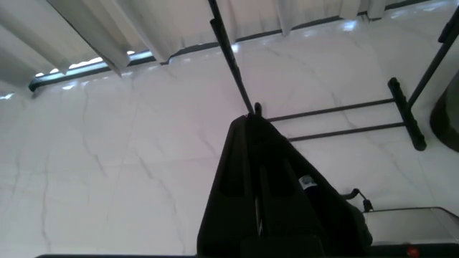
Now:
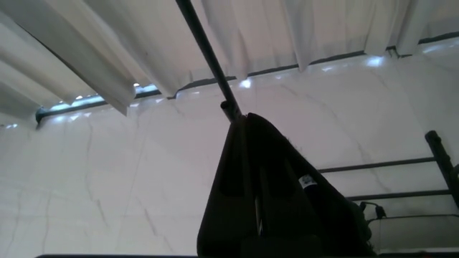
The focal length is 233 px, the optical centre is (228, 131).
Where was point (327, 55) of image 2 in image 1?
[307, 20]
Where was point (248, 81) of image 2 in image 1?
[236, 46]
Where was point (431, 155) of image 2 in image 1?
[391, 96]
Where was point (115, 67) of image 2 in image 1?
[111, 31]
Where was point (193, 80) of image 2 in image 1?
[185, 46]
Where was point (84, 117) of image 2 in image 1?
[78, 86]
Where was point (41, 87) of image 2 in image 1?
[37, 55]
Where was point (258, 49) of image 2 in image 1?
[245, 14]
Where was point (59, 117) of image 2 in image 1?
[54, 87]
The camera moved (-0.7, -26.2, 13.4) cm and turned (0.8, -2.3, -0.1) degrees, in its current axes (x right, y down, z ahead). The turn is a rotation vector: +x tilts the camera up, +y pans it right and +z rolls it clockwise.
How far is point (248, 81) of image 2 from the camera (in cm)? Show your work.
In image 1: (236, 46)
Lens distortion: small
With the camera's turn undone = (236, 46) rotated by (-0.8, 2.3, 0.1) degrees = (245, 50)
Disparity in y = 50 − 81 = -31 px
Pixels from centre = 50 − 131 = -81 px
Depth = (focal length × move down − pixels from centre × move ahead) / disparity = (233 × (-26.2) − (-81) × 13.4) / (-31) = (-6104.6 − (-1085.4)) / (-31) = -5019.2 / (-31) = 161.9 cm
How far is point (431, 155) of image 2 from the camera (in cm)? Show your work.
In image 1: (391, 96)
Lens distortion: small
With the camera's turn undone = (391, 96) rotated by (-0.8, 2.3, 0.1) degrees = (405, 99)
Disparity in y = 99 − 155 = -56 px
Pixels from centre = 99 − 131 = -32 px
Depth = (focal length × move down − pixels from centre × move ahead) / disparity = (233 × (-26.2) − (-32) × 13.4) / (-56) = (-6104.6 − (-428.8)) / (-56) = -5675.8 / (-56) = 101.4 cm
